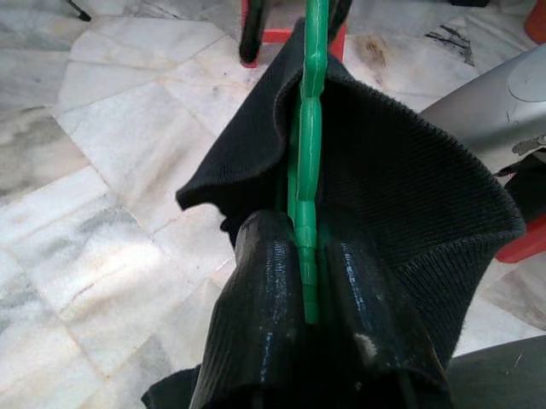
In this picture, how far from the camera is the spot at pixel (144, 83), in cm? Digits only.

108.2

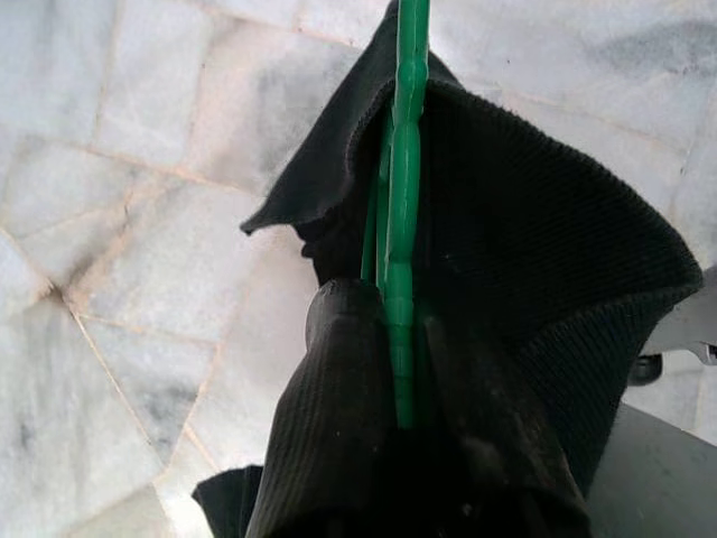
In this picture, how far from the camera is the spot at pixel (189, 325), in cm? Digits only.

64.5

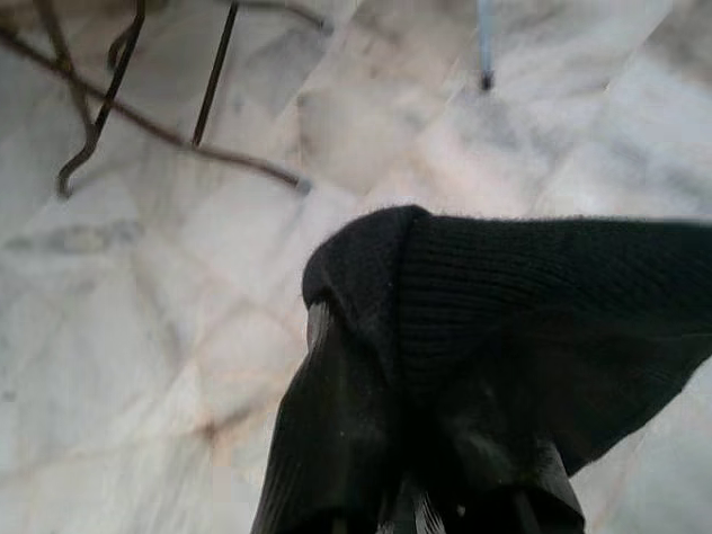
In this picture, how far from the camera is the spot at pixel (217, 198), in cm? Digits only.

94.1

